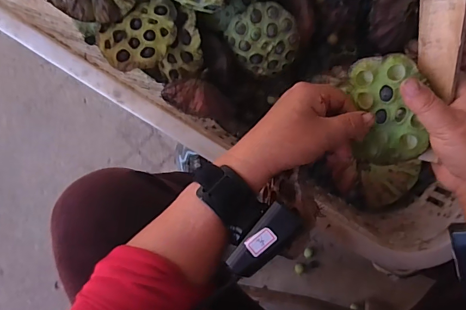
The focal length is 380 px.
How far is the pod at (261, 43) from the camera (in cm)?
53.6
